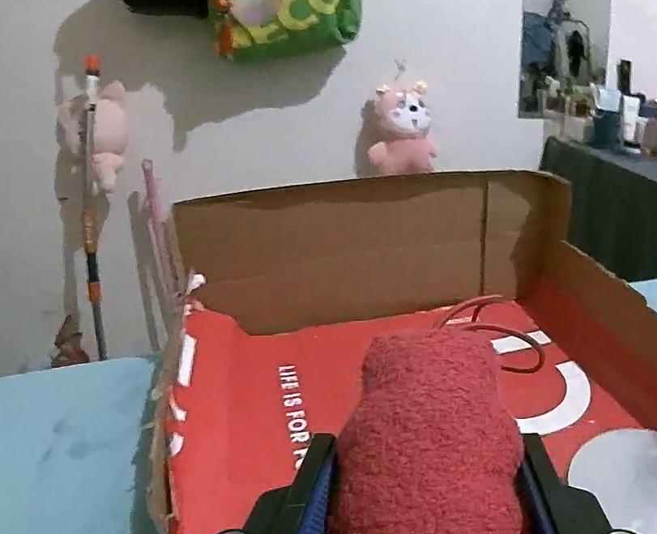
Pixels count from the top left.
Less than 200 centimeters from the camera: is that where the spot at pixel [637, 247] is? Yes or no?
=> yes
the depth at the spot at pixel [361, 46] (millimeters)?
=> 1146 millimeters
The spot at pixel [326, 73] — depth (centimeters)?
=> 116.3 centimeters
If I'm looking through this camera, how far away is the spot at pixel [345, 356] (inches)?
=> 16.8 inches
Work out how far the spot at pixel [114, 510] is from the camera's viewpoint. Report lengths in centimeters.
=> 28.9 centimeters
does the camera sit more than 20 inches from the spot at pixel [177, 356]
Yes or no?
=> no
